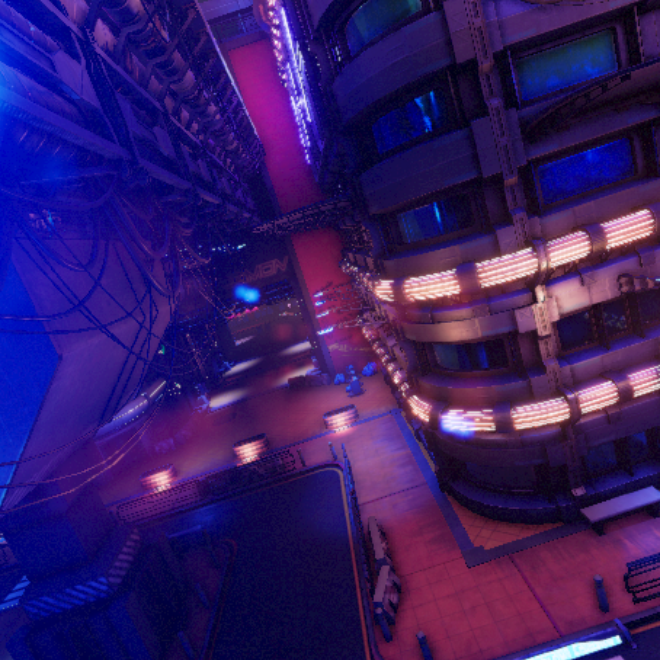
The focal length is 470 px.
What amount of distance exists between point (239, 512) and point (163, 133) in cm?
1815

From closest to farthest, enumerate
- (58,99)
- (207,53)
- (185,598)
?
1. (58,99)
2. (207,53)
3. (185,598)

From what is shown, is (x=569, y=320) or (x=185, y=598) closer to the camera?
(x=569, y=320)

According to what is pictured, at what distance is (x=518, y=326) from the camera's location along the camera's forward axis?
552 inches

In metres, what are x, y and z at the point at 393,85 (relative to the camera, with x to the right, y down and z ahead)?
(1.82, -6.93, 13.55)

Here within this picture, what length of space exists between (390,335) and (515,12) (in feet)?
50.9

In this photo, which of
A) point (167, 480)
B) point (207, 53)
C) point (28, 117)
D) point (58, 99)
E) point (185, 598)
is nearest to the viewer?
point (28, 117)

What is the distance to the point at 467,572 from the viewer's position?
1474 cm

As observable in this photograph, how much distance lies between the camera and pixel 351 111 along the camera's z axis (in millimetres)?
15125

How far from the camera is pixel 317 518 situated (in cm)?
2078

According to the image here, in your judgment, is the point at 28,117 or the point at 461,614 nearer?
the point at 28,117

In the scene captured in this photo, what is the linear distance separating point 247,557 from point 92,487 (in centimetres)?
720

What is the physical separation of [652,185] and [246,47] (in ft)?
98.8

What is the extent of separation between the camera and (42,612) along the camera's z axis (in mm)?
14980

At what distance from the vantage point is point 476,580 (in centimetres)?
1428

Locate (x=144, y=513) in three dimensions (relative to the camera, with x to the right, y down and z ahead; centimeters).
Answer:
(-1062, 1063, 2645)

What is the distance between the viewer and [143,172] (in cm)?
988

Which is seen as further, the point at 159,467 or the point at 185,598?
the point at 159,467

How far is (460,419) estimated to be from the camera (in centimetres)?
1528

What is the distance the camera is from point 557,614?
12.3m

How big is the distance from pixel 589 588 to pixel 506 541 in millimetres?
3020

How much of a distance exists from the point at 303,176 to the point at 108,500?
87.1 feet

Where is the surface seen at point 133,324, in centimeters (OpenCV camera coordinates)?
(-643, -12, 1536)
